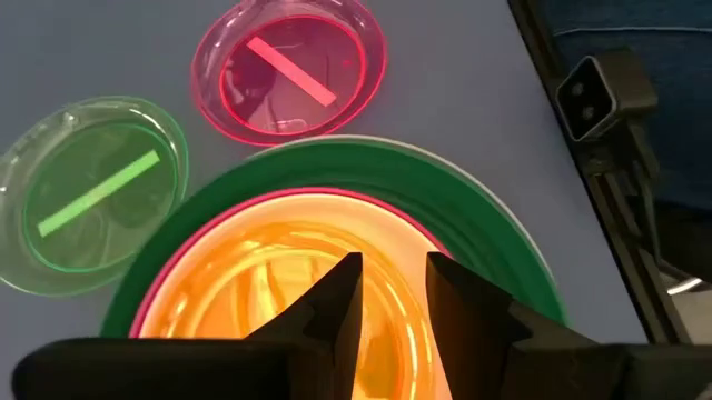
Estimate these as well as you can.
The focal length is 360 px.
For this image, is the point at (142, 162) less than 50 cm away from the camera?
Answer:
yes
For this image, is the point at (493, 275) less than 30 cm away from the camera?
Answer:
yes
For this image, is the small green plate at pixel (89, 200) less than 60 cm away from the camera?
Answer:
yes
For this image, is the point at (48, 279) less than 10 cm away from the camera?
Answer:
no
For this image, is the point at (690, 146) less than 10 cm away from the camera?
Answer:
no
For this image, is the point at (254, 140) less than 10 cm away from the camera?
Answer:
no
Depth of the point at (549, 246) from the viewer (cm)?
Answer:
23.6
